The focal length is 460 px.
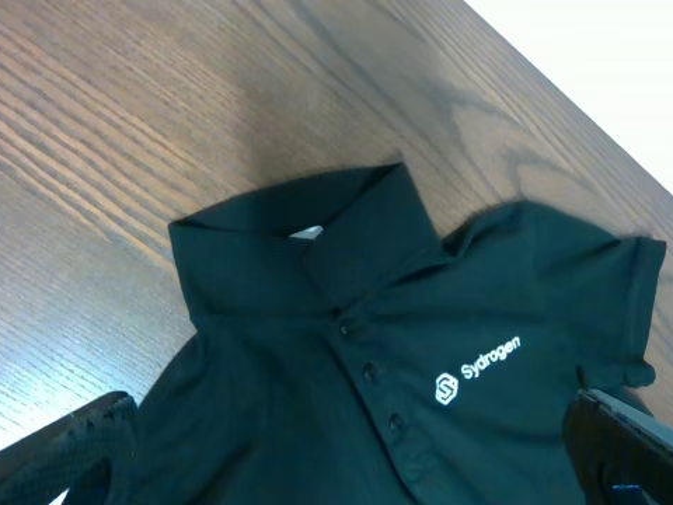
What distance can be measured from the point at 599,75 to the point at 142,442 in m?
0.470

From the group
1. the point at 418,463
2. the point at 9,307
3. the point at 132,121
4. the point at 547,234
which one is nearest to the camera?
the point at 9,307

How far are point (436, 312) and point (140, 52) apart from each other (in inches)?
11.64

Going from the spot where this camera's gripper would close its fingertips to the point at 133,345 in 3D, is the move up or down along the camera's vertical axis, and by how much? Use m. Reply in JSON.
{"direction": "down", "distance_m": 0.028}

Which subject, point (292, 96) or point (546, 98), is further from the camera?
point (546, 98)

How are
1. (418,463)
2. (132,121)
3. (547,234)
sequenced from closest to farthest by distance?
(132,121), (418,463), (547,234)

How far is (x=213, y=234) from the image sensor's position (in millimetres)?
326

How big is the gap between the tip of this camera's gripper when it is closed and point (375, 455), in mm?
276

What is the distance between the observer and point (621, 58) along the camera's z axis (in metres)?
0.373

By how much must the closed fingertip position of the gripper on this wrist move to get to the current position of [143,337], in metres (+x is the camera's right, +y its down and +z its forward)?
(-0.131, 0.023, 0.213)

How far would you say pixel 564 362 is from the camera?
404 millimetres

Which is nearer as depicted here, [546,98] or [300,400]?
[300,400]

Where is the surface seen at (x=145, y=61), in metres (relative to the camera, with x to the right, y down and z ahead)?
(-0.136, -0.136, 0.327)

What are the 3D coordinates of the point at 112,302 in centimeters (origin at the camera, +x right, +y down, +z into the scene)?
(-14.7, 3.3, 30.4)

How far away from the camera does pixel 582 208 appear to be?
0.433 meters

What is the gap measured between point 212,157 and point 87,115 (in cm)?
8.4

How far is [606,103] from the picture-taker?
1.371 ft

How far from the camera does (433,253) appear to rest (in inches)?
14.46

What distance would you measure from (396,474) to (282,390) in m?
0.113

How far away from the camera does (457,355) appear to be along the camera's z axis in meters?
0.370

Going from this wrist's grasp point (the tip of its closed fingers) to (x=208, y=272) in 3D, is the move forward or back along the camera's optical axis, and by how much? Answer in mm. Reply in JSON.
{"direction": "forward", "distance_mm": 227}

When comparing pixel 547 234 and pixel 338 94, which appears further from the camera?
pixel 547 234

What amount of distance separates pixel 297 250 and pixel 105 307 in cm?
13.4

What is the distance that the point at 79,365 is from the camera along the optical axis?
29.5 centimetres

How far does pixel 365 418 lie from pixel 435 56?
312 millimetres

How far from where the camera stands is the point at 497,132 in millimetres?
412

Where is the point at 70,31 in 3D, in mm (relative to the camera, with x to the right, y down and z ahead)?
(-181, -150, 314)
